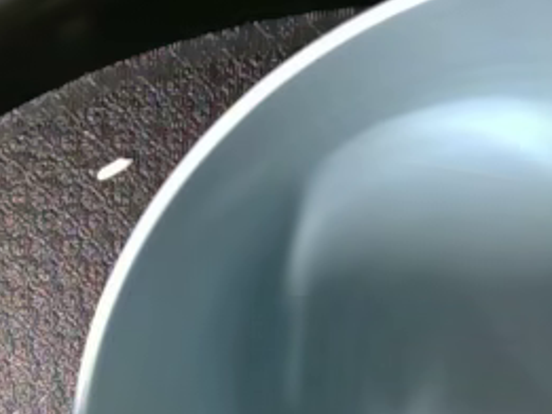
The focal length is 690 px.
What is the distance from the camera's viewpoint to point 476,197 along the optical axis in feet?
0.38

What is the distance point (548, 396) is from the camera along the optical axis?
121 millimetres

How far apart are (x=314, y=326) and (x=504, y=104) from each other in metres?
0.05

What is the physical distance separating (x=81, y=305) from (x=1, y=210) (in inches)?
0.89

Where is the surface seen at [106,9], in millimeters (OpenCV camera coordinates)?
(-27, -32, 112)

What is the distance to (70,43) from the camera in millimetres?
115

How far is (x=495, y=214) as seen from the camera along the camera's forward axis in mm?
117

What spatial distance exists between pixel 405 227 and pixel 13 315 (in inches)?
2.86

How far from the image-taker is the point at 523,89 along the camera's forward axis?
0.344ft

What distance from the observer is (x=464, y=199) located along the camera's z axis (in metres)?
0.12

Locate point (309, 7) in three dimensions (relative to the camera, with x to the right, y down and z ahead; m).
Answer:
(0.005, -0.033, 0.119)

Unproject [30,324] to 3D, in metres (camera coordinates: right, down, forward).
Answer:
(-0.046, 0.022, 0.124)

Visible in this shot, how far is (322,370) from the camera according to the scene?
12.0cm

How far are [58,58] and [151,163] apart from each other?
0.077ft

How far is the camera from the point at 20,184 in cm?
12.2

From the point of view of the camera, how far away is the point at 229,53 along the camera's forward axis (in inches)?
4.74
